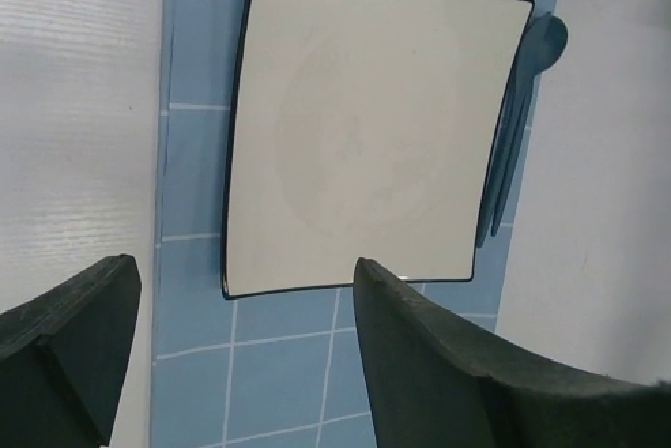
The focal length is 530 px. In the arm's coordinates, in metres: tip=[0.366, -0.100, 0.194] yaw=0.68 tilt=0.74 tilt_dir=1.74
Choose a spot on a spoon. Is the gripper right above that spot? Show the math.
Spoon: at (543, 55)
Going straight down, the gripper lands at: (129, 158)
Gap right in the picture ≈ 0.314 m
Gap up in the picture ≈ 0.061 m
Picture right, in the arm's axes = (cos(yaw), sin(yaw)) = (cos(0.68), sin(0.68)) = (0.778, 0.629)
Picture up, in the arm's axes = (-sin(yaw), cos(yaw)) = (-0.629, 0.778)
Move = gap right * picture right + gap up * picture up = 0.314 * (0.778, 0.629) + 0.061 * (-0.629, 0.778) = (0.206, 0.245) m
New position = tip + move = (0.366, -0.100) + (0.206, 0.245) = (0.572, 0.145) m
Distance to move = sqrt(0.206^2 + 0.245^2) = 0.320 m
Lined up (within 0.02 m)? 0.320 >= 0.02, so no
